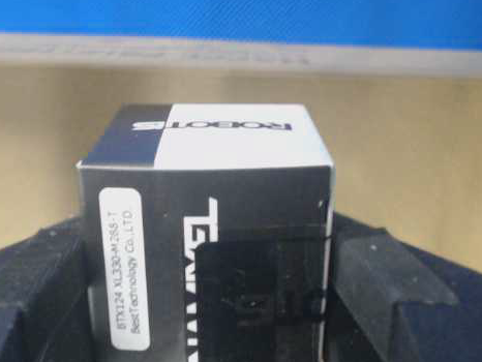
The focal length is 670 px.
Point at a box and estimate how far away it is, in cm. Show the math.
Location: (206, 199)
Opposite edges: (88, 260), (327, 260)
Size in the image = 327 - 88 = 239 px
Actual size ≈ 4.5 cm
Distance from the camera = focal length · actual size / size in the image = 670 · 4.5 / 239 = 12.6 cm
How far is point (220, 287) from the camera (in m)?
0.127
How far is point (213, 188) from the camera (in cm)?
11.8
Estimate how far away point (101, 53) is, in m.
0.179
